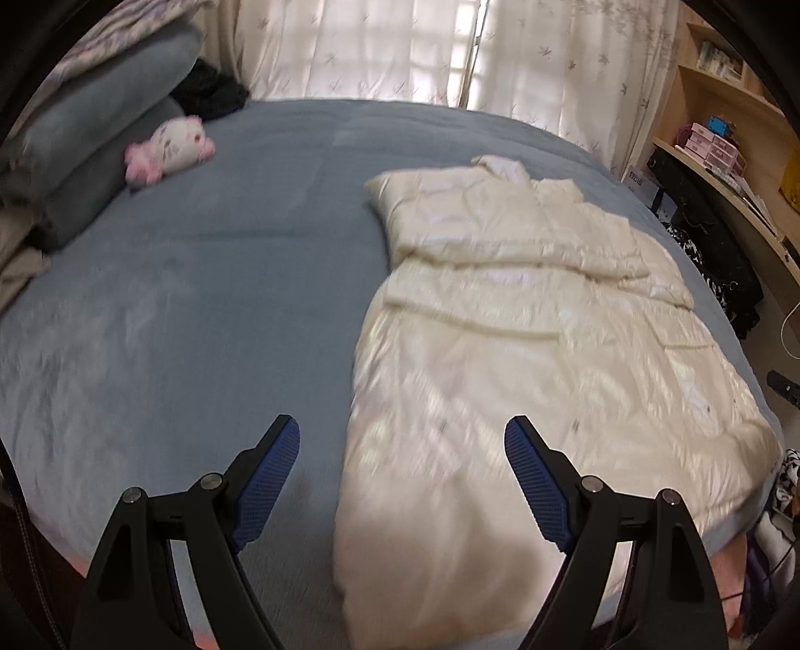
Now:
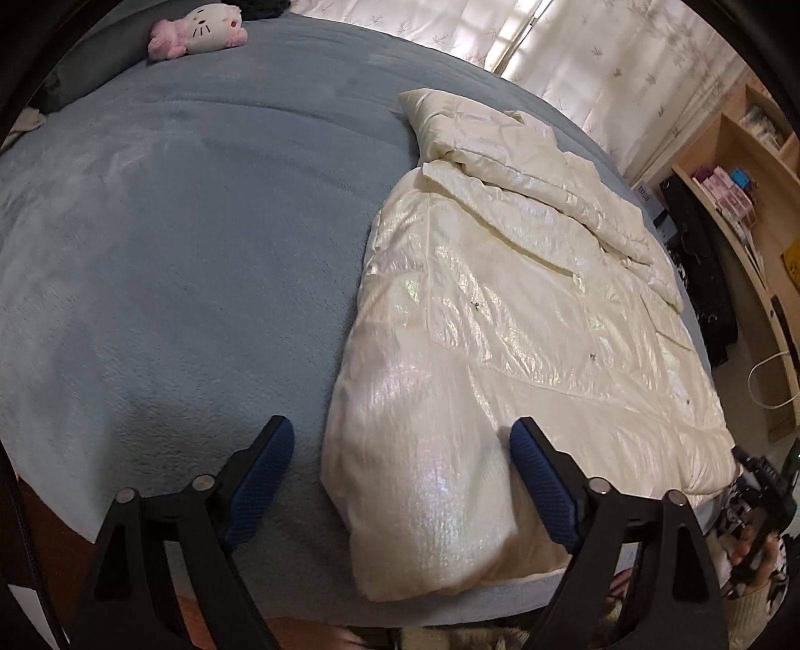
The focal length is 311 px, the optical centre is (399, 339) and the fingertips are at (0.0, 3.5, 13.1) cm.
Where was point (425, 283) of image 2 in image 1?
[393, 422]
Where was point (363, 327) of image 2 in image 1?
[345, 476]
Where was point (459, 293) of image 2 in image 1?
[426, 419]
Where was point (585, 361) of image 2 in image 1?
[565, 436]
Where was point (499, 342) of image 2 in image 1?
[467, 452]
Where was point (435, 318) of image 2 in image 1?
[402, 453]
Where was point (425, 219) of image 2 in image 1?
[394, 346]
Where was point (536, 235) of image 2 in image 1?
[513, 309]
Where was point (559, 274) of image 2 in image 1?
[541, 343]
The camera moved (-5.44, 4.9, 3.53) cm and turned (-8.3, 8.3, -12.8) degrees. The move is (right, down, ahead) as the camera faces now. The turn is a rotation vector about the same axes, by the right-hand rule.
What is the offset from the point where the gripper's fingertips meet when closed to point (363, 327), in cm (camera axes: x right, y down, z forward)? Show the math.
Same point in image 1: (345, 476)
Lens distortion: too large to triangulate
Depth ≈ 15.0 cm
Right of the camera = (x − centre x) × depth / focal length = (363 − 399) × 15.0 / 311 = -1.7 cm
Down from the camera = (y − centre y) × depth / focal length = (327 − 339) × 15.0 / 311 = -0.6 cm
From the fingertips = (right, down, depth) − fingertips = (-1.7, -0.6, 15.0) − (0.0, 3.5, 13.1) = (-1.7, -4.1, 1.9) cm
Between the fingers? no
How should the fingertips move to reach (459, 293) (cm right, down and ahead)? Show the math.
Same point in image 1: (426, 419)
Lens distortion: small
Corrected for the turn = (426, 419) rotated by (8.3, -8.3, 12.8) degrees = (368, 372)
Parallax in x = 368 − 459 = -91 px
Pixels from centre = 368 − 399 = -31 px
Depth = (focal length × move right − pixels from centre × move ahead) / parallax = (311 × (-5.44) − (-31) × 3.53) / (-91) = (-1691.84 − (-109.43)) / (-91) = -1582.41 / (-91) = 17.4 cm
Right of the camera = (x − centre x) × depth / focal length = (459 − 399) × 17.4 / 311 = 3.4 cm
Down from the camera = (y − centre y) × depth / focal length = (293 − 339) × 17.4 / 311 = -2.6 cm
From the fingertips = (right, down, depth) − fingertips = (3.4, -2.6, 17.4) − (0.0, 3.5, 13.1) = (3.4, -6.1, 4.3) cm
Between the fingers? no
